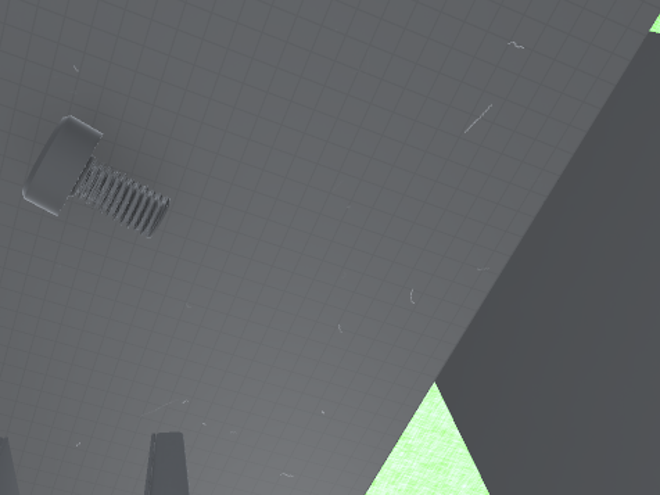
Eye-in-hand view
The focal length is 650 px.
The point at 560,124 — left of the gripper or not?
no
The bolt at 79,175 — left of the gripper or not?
yes
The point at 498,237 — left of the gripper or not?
no
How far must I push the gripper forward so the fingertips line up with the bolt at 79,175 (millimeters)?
Approx. 88 millimeters.
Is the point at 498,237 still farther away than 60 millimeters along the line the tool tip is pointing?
yes
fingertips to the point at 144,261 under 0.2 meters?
yes
